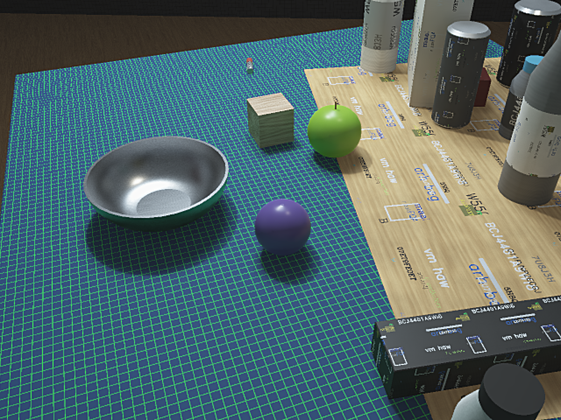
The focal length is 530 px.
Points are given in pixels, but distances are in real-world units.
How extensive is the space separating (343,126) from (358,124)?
2.4cm

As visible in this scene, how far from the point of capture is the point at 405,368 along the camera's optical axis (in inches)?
15.17

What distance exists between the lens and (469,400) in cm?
29.2

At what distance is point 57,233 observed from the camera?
0.569 metres

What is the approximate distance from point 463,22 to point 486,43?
0.044 metres

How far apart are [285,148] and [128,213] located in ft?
0.730

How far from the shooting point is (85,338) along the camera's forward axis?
1.508 feet

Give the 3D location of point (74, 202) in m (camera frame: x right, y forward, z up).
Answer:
(-0.237, 0.611, 0.009)

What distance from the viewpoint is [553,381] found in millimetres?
417

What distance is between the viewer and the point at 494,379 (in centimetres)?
27.3

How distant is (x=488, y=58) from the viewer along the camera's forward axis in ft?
2.993

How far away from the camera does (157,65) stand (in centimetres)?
90.9

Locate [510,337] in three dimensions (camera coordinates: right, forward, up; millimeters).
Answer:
(178, 405, -99)

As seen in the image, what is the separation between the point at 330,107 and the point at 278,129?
78mm

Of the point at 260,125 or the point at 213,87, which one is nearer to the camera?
the point at 260,125

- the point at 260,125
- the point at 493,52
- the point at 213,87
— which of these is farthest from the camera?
the point at 493,52

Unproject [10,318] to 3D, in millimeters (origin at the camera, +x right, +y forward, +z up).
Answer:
(-242, 478, -98)

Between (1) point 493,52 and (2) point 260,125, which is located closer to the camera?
(2) point 260,125

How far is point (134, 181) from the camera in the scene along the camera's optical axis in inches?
24.43

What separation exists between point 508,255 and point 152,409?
0.368 meters

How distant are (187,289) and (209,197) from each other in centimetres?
9.5

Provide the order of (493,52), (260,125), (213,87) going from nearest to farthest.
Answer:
(260,125)
(213,87)
(493,52)
